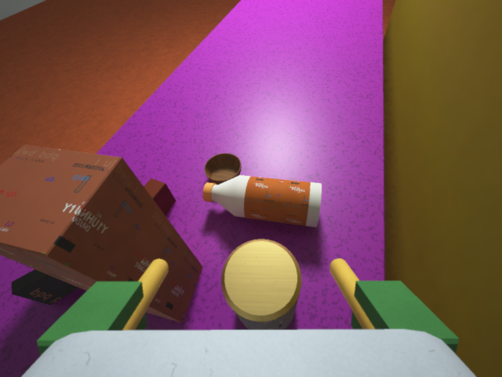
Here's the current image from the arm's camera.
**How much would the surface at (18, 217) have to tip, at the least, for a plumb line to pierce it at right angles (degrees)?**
0°

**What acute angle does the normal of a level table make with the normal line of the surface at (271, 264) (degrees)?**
0°

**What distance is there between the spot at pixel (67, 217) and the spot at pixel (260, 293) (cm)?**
15.3 cm

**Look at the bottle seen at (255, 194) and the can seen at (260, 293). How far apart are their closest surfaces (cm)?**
6.6 cm

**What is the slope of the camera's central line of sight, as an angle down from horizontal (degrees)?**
52°

